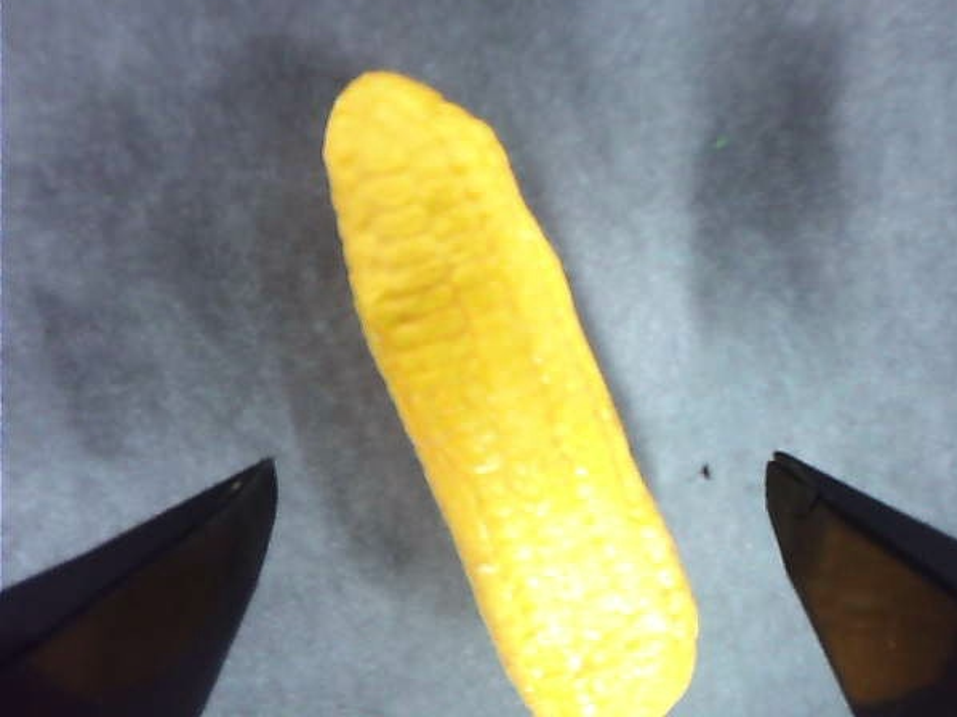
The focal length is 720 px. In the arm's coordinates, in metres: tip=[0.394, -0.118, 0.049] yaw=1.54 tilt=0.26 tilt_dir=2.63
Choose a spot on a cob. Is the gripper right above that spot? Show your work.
Cob: pixel (508, 413)
Spot straight below the gripper: (523, 480)
Error right in the image ≈ -0.002 m
Error up in the image ≈ 0.013 m
Image right, in the arm's axes = (cos(yaw), sin(yaw)) = (cos(1.54), sin(1.54)) = (0.031, 1.000)
Image up, in the arm's axes = (-sin(yaw), cos(yaw)) = (-1.000, 0.031)
Move = error right × image right + error up × image up = -0.002 × (0.031, 1.000) + 0.013 × (-1.000, 0.031) = (-0.013, -0.002) m
New position = tip + move = (0.394, -0.118) + (-0.013, -0.002) = (0.381, -0.120) m
Distance to move = √((-0.013)² + (-0.002)²) = 0.013 m
Lined up (within 0.02 m)? 0.013 < 0.02, so yes
